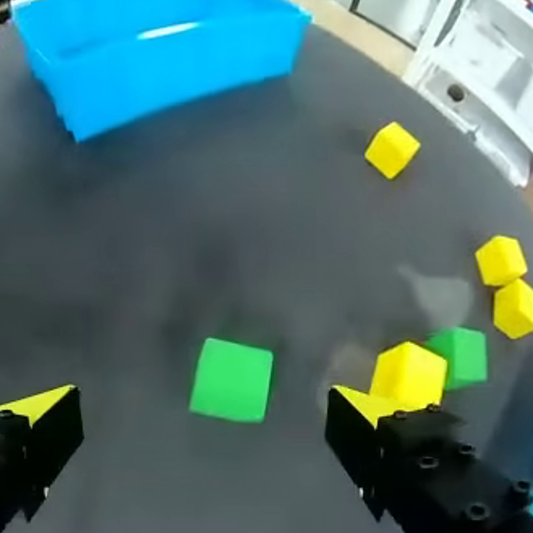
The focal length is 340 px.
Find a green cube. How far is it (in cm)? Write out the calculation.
Location: (234, 378)
Edge pixels: (194, 374), (269, 388)
Size in pixels = sqrt((269 - 194)^2 + (388 - 374)^2) = 76 px
True size ≈ 3.0 cm
Distance = focal length * true size / size in pixels = 340 * 3.0 / 76 = 13.4 cm
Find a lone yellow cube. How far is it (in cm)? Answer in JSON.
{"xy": [392, 148], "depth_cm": 21.8}
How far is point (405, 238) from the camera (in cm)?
20.6
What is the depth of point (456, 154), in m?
0.263
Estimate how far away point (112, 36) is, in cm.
29.2
